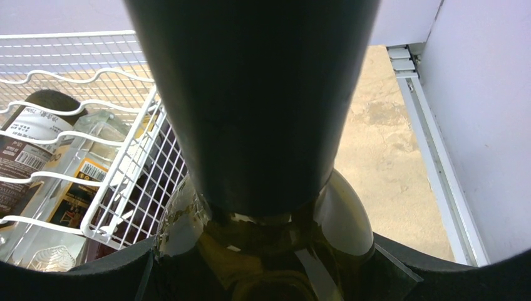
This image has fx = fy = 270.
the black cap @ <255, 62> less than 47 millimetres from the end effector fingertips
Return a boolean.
false
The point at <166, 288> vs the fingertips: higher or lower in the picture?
lower
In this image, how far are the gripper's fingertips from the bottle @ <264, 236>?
75 millimetres
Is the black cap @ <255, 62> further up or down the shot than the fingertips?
up
